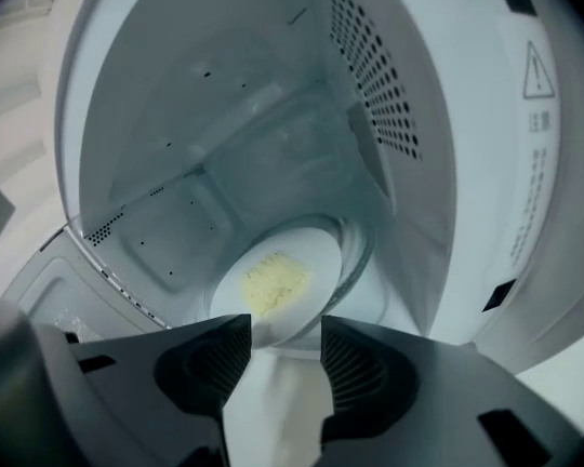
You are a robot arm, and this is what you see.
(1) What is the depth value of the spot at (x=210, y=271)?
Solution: about 27.0 centimeters
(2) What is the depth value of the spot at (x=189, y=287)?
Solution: about 23.2 centimeters
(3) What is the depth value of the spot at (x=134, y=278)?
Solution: about 16.1 centimeters
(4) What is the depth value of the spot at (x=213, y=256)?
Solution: about 29.6 centimeters
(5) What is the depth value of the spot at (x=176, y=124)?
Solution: about 13.6 centimeters
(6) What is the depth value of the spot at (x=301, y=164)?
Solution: about 28.8 centimeters
